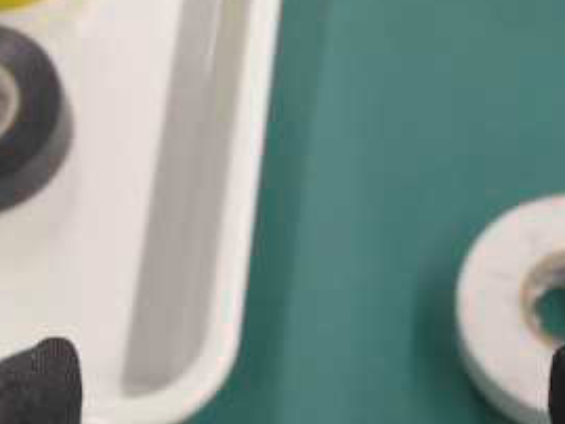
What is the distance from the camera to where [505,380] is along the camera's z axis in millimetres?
409

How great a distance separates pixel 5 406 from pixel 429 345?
31.1 centimetres

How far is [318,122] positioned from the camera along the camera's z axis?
47.7 cm

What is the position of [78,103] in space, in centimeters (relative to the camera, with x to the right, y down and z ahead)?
(-7.3, -3.9, 48.4)

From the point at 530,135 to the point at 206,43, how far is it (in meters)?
0.122

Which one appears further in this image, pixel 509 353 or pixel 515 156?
pixel 515 156

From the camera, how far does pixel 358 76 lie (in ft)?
1.593

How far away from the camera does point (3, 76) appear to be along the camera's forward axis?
0.467 m

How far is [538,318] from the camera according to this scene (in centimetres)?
43.6

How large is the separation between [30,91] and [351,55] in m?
0.116

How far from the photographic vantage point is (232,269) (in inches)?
15.99

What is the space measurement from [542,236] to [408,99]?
7.8 cm

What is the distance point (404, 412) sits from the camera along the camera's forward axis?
0.425 m

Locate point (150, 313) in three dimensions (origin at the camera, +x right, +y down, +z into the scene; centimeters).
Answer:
(-4.4, 3.4, 44.5)

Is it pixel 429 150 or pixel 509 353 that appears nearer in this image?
pixel 509 353

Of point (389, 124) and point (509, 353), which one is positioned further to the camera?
point (389, 124)

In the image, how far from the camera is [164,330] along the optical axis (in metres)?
0.442

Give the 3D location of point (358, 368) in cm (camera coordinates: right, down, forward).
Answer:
(2.5, 5.1, 43.3)

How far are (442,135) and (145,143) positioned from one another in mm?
104

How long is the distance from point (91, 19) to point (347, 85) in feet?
0.323

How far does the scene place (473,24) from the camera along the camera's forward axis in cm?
49.3
